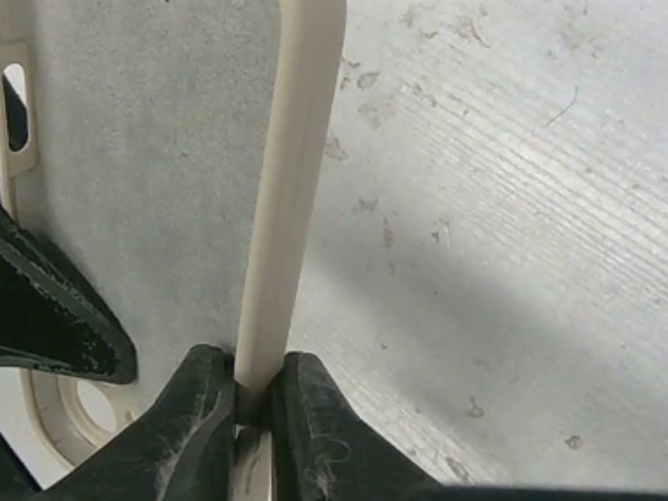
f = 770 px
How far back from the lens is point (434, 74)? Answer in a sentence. It's 32.7 centimetres away.
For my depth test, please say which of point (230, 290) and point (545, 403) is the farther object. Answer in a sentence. It would be point (545, 403).
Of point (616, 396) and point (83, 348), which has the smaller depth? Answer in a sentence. Point (83, 348) is nearer the lens.
